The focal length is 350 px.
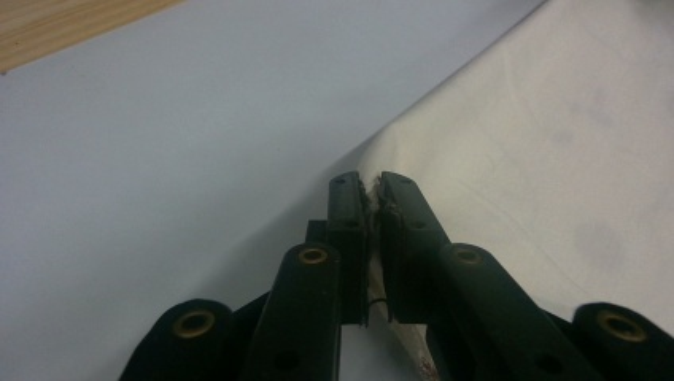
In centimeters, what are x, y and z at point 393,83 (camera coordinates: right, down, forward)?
(2.8, -5.4, 17.4)

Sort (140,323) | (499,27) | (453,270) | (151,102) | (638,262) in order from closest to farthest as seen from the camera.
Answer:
(453,270) < (140,323) < (638,262) < (151,102) < (499,27)

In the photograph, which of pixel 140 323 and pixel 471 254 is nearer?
pixel 471 254

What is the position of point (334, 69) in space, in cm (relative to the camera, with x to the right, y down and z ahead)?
(-0.1, -6.2, 17.6)

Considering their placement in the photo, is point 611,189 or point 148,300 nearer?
point 148,300

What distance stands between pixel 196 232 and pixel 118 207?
0.033 metres

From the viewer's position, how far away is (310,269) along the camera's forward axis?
2.77 inches

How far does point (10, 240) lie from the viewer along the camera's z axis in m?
0.124

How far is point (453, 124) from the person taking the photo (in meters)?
0.164

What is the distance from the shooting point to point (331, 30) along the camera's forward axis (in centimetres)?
19.0

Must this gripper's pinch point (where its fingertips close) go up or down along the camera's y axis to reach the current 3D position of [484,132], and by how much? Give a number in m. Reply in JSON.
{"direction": "up", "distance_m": 0.035}

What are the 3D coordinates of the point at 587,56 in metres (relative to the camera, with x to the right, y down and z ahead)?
(0.144, -0.078, 0.197)

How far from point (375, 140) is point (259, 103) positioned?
5.7 cm

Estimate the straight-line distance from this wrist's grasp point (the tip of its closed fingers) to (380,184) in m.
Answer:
0.012

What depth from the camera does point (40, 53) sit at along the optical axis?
195 millimetres

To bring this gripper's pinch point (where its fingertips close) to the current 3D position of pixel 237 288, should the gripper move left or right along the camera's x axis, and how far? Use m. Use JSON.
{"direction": "left", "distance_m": 0.045}

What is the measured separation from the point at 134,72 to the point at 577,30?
251mm

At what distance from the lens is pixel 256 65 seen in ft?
0.571

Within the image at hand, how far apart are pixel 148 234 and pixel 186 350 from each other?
0.088 meters

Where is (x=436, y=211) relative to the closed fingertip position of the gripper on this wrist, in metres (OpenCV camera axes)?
(0.028, 0.000, 0.016)

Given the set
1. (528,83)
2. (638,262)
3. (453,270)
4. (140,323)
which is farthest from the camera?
(528,83)

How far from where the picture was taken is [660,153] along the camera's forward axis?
0.543ft

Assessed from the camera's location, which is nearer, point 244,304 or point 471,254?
point 471,254

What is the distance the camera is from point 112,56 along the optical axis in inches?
6.74

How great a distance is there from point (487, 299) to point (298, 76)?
0.143 m

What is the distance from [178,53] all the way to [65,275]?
0.115 metres

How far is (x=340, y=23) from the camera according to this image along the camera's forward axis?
0.194m
